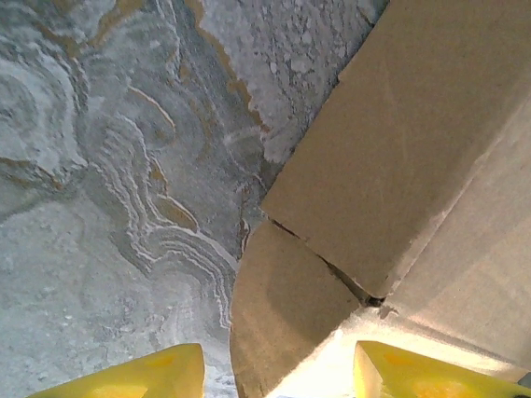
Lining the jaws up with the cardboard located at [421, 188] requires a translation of 1.3 inches to the right and 1.7 inches up.
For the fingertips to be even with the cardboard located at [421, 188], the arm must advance 0.5 inches.
